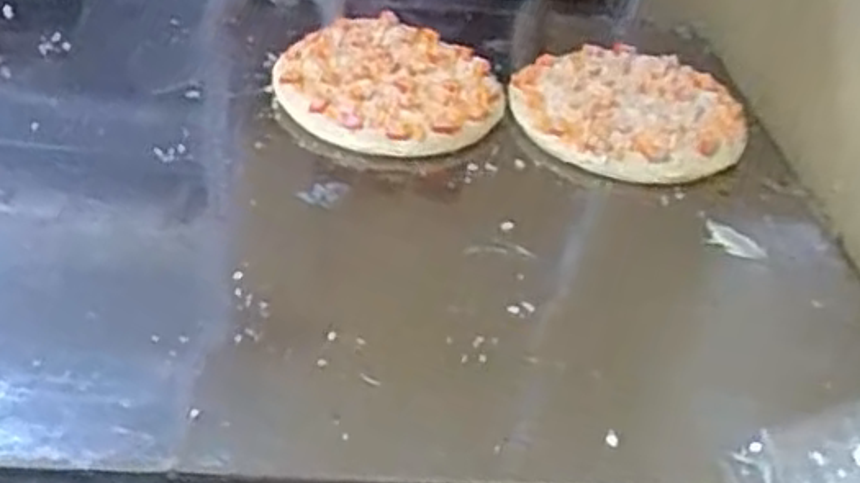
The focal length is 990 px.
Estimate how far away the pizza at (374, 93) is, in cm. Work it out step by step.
Opposite edges: (289, 46), (490, 132)
Physical size ~ 19.8 cm
Size in pixels = sqrt((490 - 289)**2 + (132 - 46)**2) = 219 px
Depth = focal length * physical size / size in pixels = 990 * 19.8 / 219 = 89.5 cm
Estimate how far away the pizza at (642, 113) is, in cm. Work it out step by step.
Opposite edges: (508, 85), (747, 141)
Physical size ~ 22.0 cm
Size in pixels = sqrt((747 - 508)**2 + (141 - 85)**2) = 245 px
Depth = focal length * physical size / size in pixels = 990 * 22.0 / 245 = 88.9 cm
